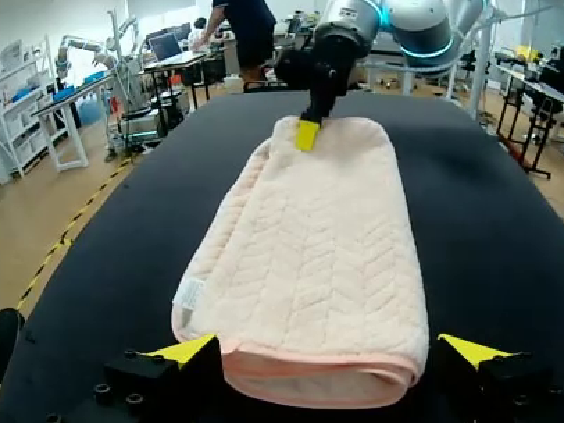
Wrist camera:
Find the distance between the black table @ column 493, row 203 and the folded pink towel @ column 313, row 259. -> 0.272 metres
Which sits closer to the camera, pixel column 496, row 189 or pixel column 107, row 265, in this frame? -> pixel column 107, row 265
Which one is deeper in the image, pixel column 471, row 98 or pixel column 511, row 319? -> pixel column 471, row 98
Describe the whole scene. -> A pale pink towel with a chevron pattern lies folded on a black table, with a robot arm's yellow-tipped gripper at its far end. Another gripper's yellow-tipped fingers show at the bottom edge of the view. Behind the table is a busy lab with a person standing, other robot arms, desks and shelves.
The black table @ column 493, row 203 and the folded pink towel @ column 313, row 259: which is further from the camera? -> the black table
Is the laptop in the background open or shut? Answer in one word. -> Open
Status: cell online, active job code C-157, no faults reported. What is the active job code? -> C-157
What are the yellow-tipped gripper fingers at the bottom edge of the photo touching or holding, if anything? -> They are at the near end of the pink fabric, one on each side of it.
